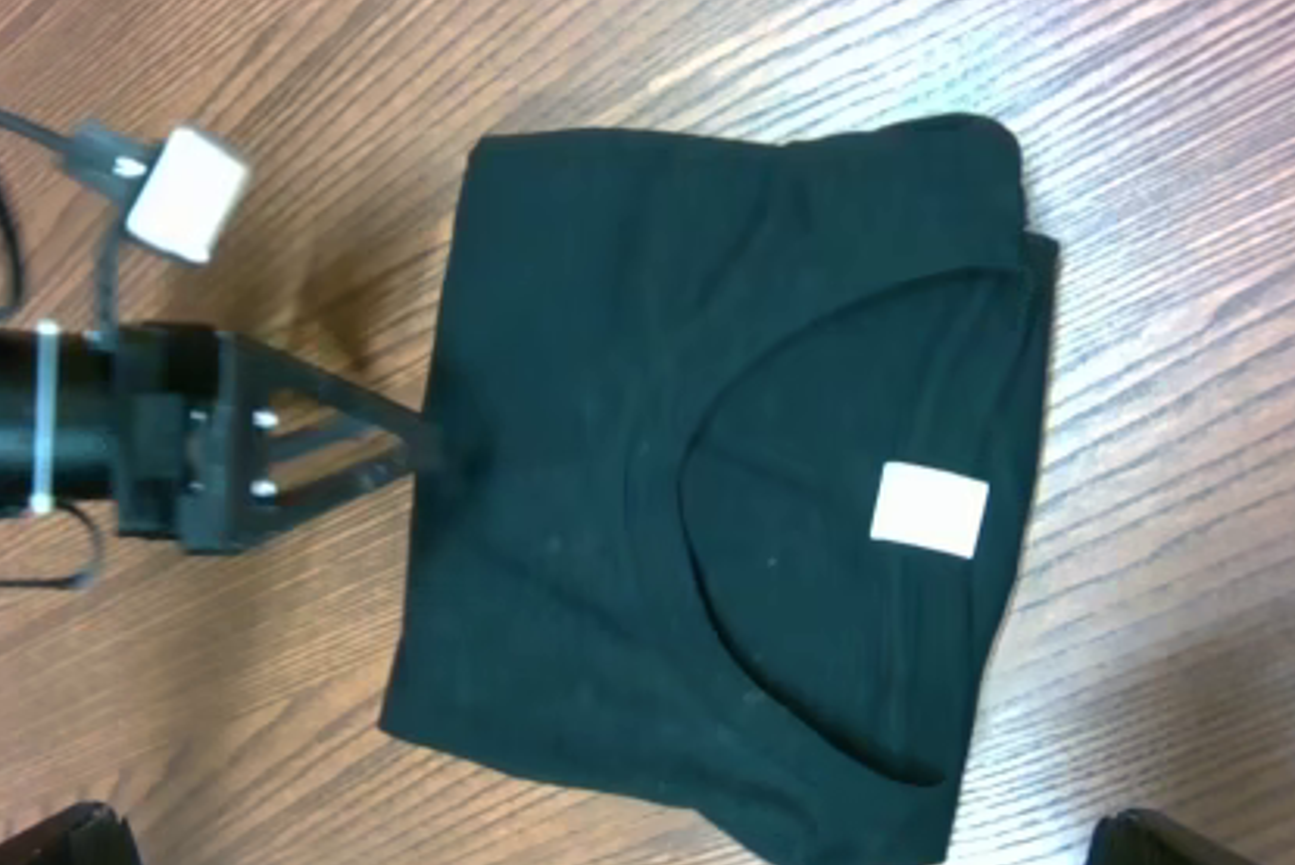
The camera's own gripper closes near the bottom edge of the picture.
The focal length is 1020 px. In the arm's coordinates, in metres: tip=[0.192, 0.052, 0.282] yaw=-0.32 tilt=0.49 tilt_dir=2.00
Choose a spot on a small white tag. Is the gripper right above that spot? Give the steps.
Small white tag: at (934, 498)
Going straight down, the gripper lands at: (882, 536)
Error right in the image ≈ 0.016 m
Error up in the image ≈ 0.014 m
Image right, in the arm's axes = (cos(yaw), sin(yaw)) = (cos(-0.32), sin(-0.32)) = (0.949, -0.315)
Image up, in the arm's axes = (-sin(yaw), cos(yaw)) = (0.315, 0.949)
Move = error right × image right + error up × image up = 0.016 × (0.949, -0.315) + 0.014 × (0.315, 0.949) = (0.020, 0.008) m
Target = tip + move = (0.192, 0.052) + (0.020, 0.008) = (0.212, 0.060) m
Length of the move = √(0.020² + 0.008²) = 0.022 m
Lined up (within 0.02 m)? 0.022 ≥ 0.02, so no
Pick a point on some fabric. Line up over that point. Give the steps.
Fabric: at (747, 320)
Going straight down, the gripper lands at: (882, 536)
Error right in the image ≈ -0.047 m
Error up in the image ≈ 0.074 m
Image right, in the arm's axes = (cos(yaw), sin(yaw)) = (cos(-0.32), sin(-0.32)) = (0.949, -0.315)
Image up, in the arm's axes = (-sin(yaw), cos(yaw)) = (0.315, 0.949)
Move = error right × image right + error up × image up = -0.047 × (0.949, -0.315) + 0.074 × (0.315, 0.949) = (-0.021, 0.085) m
Target = tip + move = (0.192, 0.052) + (-0.021, 0.085) = (0.171, 0.137) m
Length of the move = √((-0.021)² + 0.085²) = 0.088 m
Lined up to begin with (within 0.02 m)? 0.088 ≥ 0.02, so no
